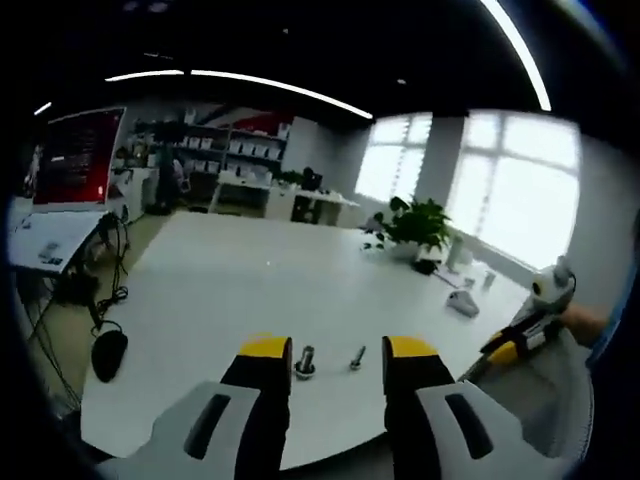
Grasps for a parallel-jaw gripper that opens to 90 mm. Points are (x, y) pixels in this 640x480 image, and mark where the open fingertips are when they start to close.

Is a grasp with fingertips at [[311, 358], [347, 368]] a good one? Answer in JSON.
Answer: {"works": false, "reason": "finger_hits_object"}

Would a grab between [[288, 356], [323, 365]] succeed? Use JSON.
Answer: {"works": true}

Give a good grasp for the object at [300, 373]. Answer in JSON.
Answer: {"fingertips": [[292, 366], [319, 355]]}

